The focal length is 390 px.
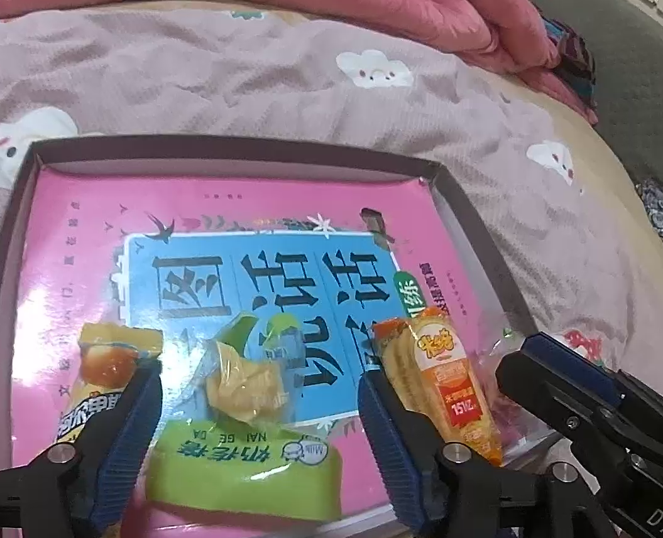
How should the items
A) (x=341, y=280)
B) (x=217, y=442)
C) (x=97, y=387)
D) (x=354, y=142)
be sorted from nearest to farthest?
(x=97, y=387)
(x=217, y=442)
(x=341, y=280)
(x=354, y=142)

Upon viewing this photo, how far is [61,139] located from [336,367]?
202 mm

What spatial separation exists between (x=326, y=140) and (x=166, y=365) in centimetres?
21.2

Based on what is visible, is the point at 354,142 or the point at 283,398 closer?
the point at 283,398

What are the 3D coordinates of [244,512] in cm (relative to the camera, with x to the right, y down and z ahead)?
(-3.0, 9.5, 12.7)

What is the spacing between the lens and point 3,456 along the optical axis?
0.322 ft

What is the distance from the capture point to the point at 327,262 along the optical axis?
0.233 meters

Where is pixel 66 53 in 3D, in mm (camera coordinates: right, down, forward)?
(-220, -194, 240)

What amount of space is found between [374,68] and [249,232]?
30.2 cm

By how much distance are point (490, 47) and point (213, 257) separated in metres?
0.946

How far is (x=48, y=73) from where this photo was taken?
215 mm

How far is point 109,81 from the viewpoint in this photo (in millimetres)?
247

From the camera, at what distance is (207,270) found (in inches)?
7.79

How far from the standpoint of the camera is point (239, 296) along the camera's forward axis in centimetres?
19.7

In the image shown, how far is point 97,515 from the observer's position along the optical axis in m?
0.055

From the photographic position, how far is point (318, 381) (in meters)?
0.186

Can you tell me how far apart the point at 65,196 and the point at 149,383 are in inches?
5.94

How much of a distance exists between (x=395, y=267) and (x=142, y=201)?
16.4 cm

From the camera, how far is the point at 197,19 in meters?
0.336

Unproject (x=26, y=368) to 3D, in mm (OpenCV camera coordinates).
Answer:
(-133, 45, 128)

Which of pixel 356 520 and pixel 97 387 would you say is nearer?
pixel 97 387

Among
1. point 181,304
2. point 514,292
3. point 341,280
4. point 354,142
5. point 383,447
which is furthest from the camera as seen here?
point 354,142

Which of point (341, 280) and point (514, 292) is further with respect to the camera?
point (514, 292)
